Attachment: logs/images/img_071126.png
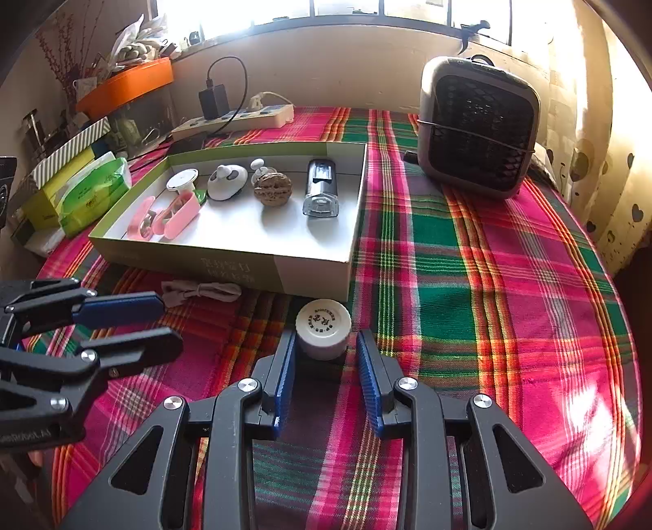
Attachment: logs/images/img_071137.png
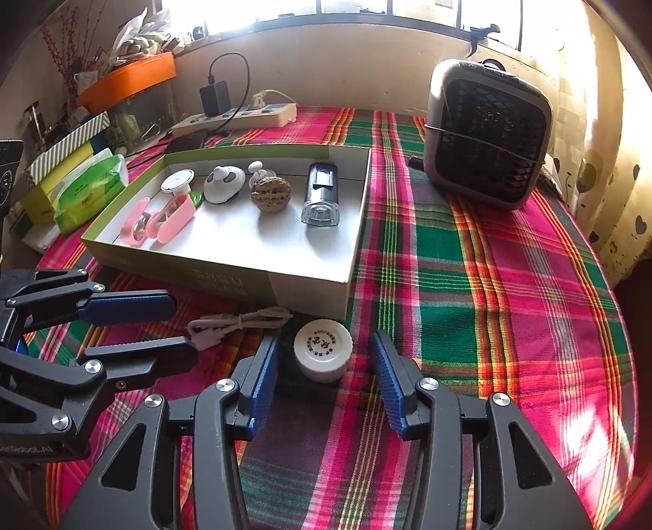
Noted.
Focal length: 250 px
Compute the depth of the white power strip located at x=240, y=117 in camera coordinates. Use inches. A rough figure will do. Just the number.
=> 14
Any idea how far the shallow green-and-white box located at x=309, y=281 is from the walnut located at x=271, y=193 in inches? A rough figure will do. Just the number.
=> 4
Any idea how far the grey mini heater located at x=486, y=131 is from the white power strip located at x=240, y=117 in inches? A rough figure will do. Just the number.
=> 14
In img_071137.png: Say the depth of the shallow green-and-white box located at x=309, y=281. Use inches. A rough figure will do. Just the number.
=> 4
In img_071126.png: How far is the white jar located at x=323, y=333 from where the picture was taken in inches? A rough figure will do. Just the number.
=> 4
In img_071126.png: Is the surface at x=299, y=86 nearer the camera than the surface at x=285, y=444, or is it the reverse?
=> surface at x=285, y=444
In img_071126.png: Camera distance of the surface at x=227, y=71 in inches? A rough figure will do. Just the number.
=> 16
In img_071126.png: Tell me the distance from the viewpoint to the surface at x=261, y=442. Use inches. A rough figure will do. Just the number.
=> 4
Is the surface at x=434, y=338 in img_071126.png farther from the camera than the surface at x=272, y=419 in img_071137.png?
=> Yes
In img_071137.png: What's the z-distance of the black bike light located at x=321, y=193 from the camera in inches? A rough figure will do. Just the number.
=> 7
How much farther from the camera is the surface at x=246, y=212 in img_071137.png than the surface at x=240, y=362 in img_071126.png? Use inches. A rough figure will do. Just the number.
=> 3
